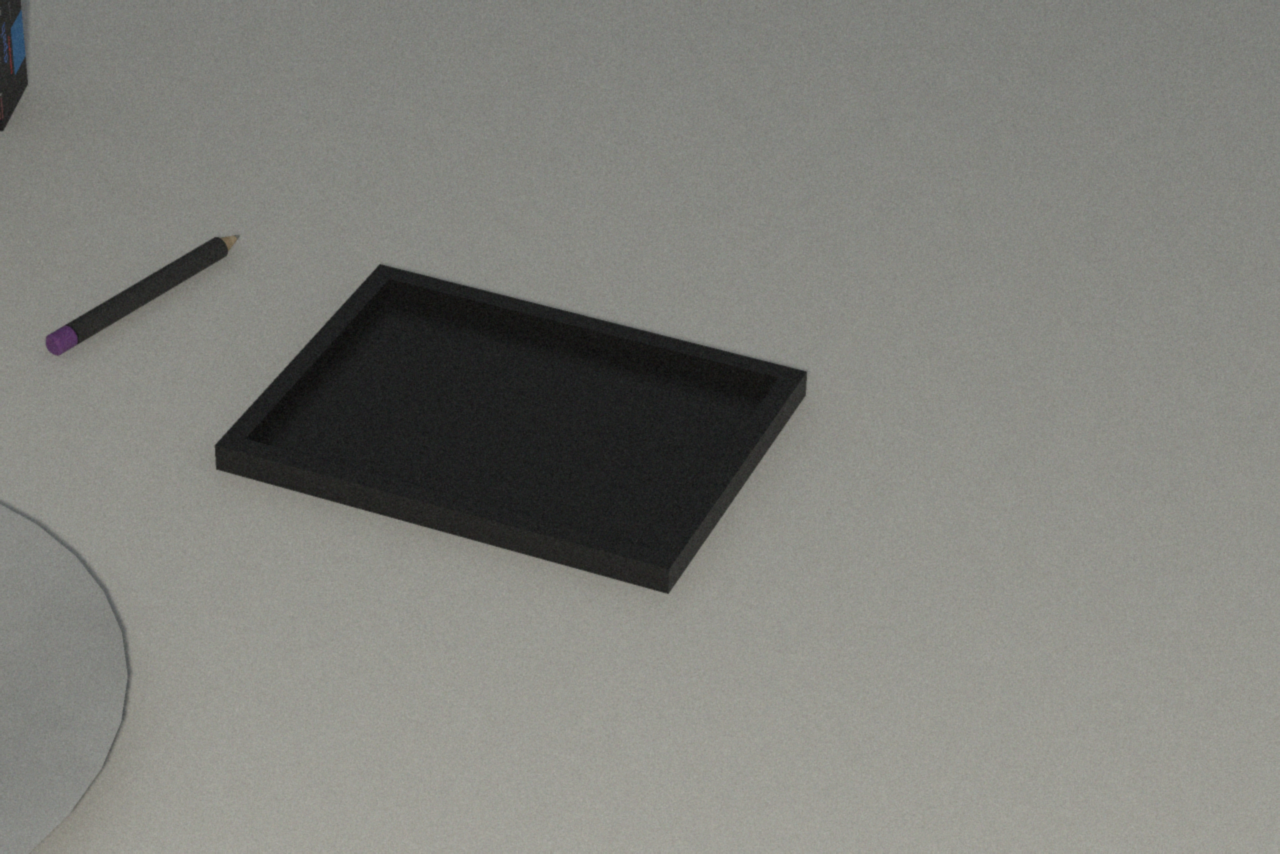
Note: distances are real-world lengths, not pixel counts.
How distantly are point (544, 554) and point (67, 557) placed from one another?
15.5 centimetres

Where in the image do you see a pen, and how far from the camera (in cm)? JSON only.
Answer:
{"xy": [138, 294], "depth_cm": 130.8}

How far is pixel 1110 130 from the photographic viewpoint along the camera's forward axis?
1.431 m

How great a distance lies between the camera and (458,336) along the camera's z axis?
1.297m

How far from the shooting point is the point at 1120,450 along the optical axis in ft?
4.111

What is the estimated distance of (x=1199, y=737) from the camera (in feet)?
3.701

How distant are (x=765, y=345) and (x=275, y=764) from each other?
11.07 inches

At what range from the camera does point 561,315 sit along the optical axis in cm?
129.7

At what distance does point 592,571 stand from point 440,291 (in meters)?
0.162

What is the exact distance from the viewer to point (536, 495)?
1.220 meters

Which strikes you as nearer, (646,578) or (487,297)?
(646,578)

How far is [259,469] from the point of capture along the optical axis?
1225mm

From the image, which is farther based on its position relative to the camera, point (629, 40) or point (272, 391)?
point (629, 40)

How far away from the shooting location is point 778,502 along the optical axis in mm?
1224

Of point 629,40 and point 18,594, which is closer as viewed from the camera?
point 18,594

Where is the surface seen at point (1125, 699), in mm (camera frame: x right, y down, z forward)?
(152, 86, 1142)

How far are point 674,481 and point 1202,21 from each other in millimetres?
401

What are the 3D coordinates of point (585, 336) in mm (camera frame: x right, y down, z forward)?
(-19, -32, 1292)
